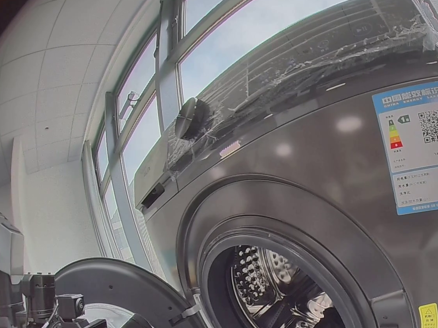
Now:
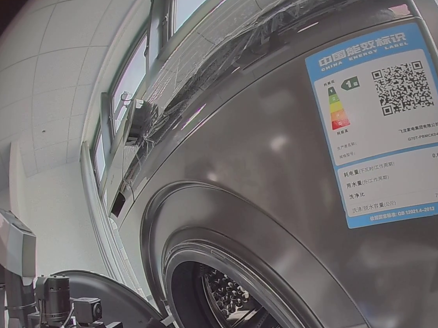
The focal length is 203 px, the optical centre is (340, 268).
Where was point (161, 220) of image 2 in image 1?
[207, 209]
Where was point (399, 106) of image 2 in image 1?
[435, 138]
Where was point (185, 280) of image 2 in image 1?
[219, 268]
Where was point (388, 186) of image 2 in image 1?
[425, 188]
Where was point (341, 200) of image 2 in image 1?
[393, 196]
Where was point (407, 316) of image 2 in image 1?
[434, 279]
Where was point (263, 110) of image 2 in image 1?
[336, 127]
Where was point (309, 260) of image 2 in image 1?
[362, 239]
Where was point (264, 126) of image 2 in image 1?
[337, 139]
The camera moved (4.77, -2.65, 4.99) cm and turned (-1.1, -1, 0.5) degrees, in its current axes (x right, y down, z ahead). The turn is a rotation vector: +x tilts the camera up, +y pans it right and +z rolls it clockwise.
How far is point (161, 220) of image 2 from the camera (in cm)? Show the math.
Same point in image 1: (207, 209)
Lens distortion: too large to triangulate
Depth by eye ≈ 20.7 cm
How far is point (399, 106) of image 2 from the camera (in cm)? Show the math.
Same point in image 1: (435, 138)
Lens distortion: too large to triangulate
Depth by eye ≈ 8.4 cm
